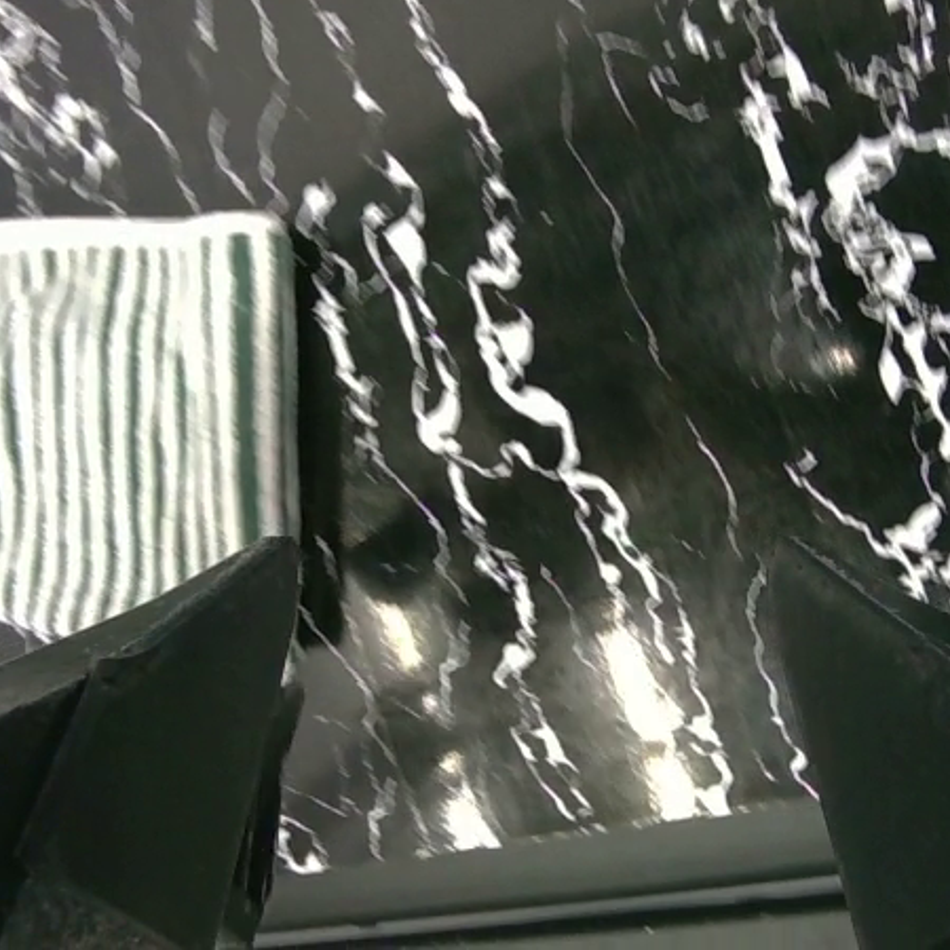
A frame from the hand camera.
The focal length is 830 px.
Relative to the jaws, the side-to-side position of the striped towel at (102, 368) is 21 centimetres to the left.
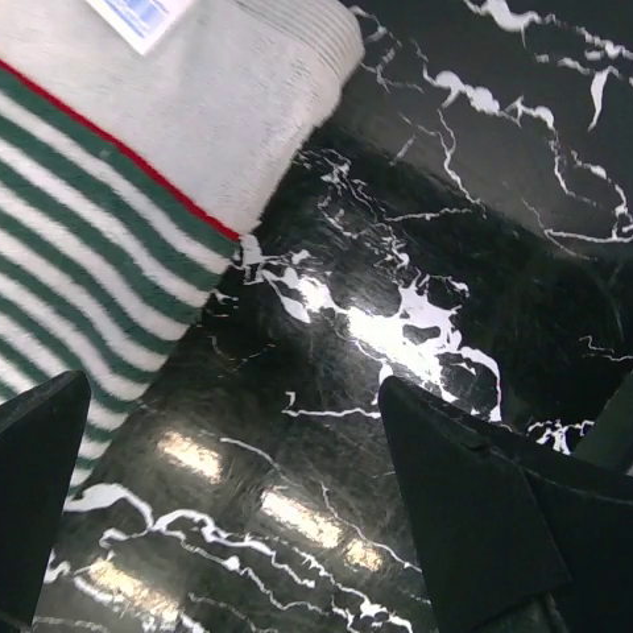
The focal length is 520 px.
Relative to the jaws, the side-to-side position of the striped towel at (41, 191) is 8 centimetres to the left.
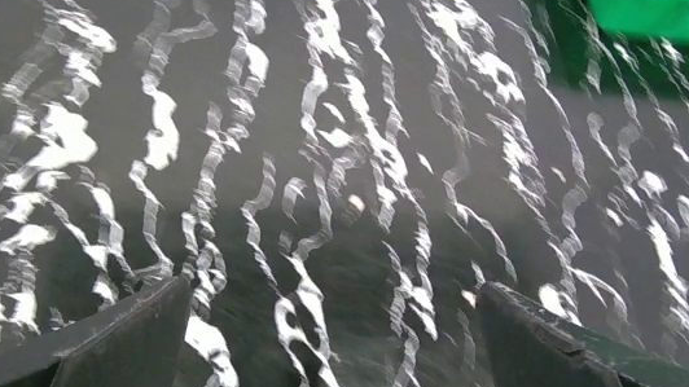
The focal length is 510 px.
Relative to the jaws, the side-to-side position of the green tray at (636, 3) is 24 centimetres to the right.
